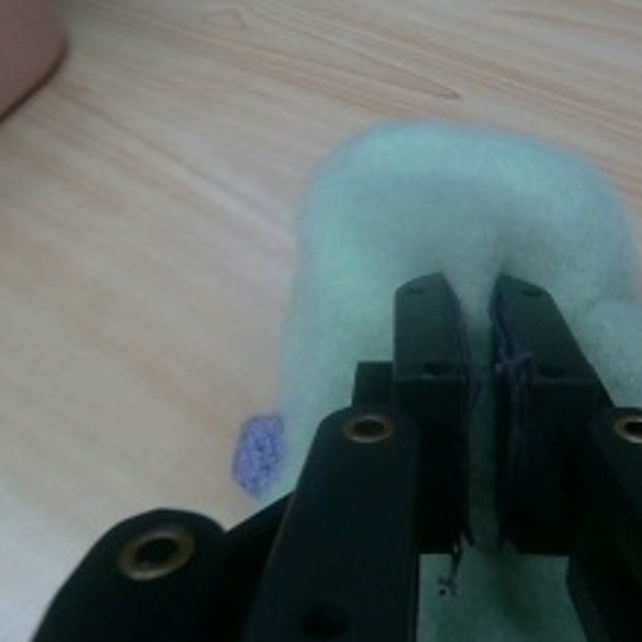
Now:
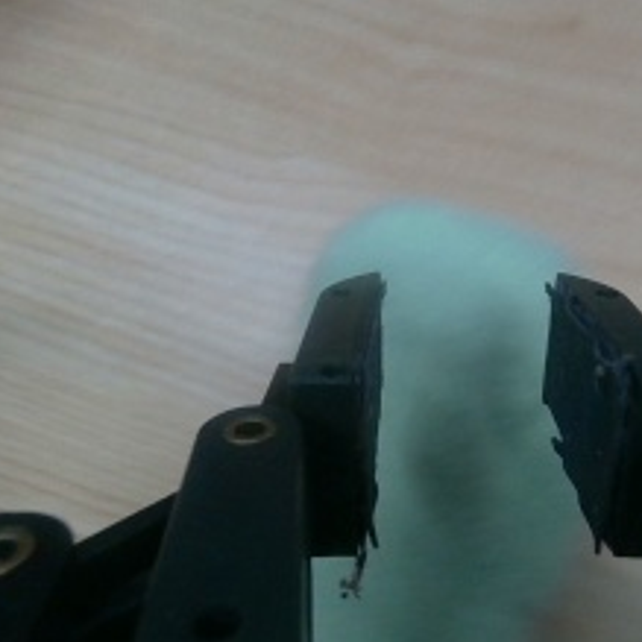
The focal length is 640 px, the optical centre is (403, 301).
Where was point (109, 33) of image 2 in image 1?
[39, 271]
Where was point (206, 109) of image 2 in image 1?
[120, 409]
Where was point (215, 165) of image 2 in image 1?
[112, 503]
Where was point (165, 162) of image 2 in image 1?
[59, 489]
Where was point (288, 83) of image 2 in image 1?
[221, 378]
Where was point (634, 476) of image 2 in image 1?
on the gripper
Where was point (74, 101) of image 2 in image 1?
out of view
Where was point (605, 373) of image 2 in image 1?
on the gripper
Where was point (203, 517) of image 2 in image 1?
on the gripper
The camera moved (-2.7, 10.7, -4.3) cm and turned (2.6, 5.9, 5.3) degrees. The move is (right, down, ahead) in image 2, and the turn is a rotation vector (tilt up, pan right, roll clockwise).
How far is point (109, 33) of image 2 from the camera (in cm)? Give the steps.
Match in image 1: (39, 271)
Lens distortion: small
With the camera's turn undone = (39, 271) rotated by (-2.6, -5.9, -5.3) degrees = (-54, 338)
Parallax in y = 338 - 33 = 305 px
Pixels from centre = 338 - 301 = 37 px
Depth = (focal length * move down - pixels from centre * move ahead) / parallax = (640 * 10.7 - 37 * (-4.3)) / 305 = (6848 - (-159.1)) / 305 = 7007.1 / 305 = 23.0 cm
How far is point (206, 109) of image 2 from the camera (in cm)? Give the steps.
Match in image 1: (120, 409)
Lens distortion: small
With the camera's turn undone = (120, 409) rotated by (-2.6, -5.9, -5.3) degrees = (47, 476)
Parallax in y = 476 - 109 = 367 px
Pixels from centre = 476 - 301 = 175 px
Depth = (focal length * move down - pixels from centre * move ahead) / parallax = (640 * 10.7 - 175 * (-4.3)) / 367 = (6848 - (-752.5)) / 367 = 7600.5 / 367 = 20.7 cm
